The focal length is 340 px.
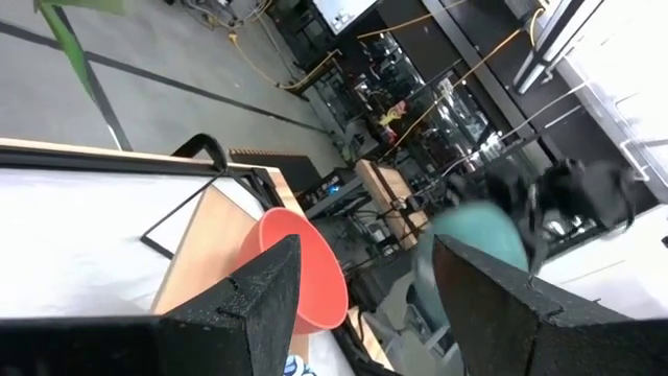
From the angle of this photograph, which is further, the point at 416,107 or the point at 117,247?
the point at 416,107

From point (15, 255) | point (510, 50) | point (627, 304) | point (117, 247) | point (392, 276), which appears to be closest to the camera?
point (15, 255)

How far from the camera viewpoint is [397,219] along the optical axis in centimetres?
210.2

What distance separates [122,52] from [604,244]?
200.63 inches

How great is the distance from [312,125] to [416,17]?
204.4cm

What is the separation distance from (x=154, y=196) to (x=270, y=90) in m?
4.208

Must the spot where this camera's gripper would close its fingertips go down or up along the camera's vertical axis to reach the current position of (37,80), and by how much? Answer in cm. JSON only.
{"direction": "up", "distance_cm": 55.8}

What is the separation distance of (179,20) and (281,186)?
334.3 cm

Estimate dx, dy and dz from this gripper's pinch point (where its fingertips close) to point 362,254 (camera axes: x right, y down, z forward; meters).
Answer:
(0.214, 0.541, 2.910)

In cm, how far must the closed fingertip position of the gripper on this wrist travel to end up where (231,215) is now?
37.6

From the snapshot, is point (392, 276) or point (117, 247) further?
point (392, 276)

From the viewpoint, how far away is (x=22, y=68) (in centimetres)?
161.2

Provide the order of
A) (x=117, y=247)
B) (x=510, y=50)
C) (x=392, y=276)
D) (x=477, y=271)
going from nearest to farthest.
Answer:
(x=477, y=271)
(x=117, y=247)
(x=392, y=276)
(x=510, y=50)

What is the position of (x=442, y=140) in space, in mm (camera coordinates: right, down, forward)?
(1357, -662, 4389)

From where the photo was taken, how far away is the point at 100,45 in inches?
86.56

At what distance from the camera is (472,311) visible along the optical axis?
82 millimetres

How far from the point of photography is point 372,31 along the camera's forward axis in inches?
180.51

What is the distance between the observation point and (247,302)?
6.3 centimetres

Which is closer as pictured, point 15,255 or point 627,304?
point 15,255

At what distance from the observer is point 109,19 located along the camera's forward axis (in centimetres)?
245.5

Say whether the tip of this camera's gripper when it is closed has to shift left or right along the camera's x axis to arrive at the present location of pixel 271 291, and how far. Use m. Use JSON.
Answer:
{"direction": "left", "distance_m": 0.024}

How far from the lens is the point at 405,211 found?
7.100ft

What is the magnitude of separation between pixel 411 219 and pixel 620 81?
9.571ft

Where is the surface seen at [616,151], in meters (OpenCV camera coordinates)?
(3.117, -0.441, 3.738)

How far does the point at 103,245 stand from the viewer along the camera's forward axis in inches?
17.60

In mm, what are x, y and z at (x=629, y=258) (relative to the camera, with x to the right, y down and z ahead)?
(3245, 744, 3712)

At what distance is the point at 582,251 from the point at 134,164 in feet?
15.654
